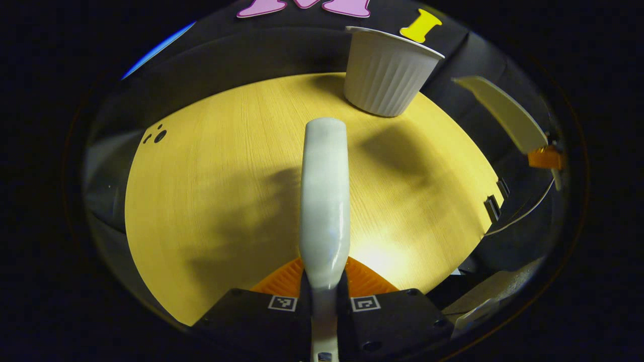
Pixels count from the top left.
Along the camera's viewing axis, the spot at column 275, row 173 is 255 millimetres out.
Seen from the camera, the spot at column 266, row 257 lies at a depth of 198 millimetres.
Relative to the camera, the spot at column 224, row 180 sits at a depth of 241 millimetres.
